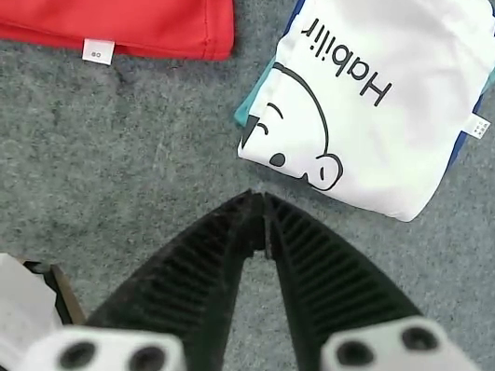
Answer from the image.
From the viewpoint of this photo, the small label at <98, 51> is 24 cm away.
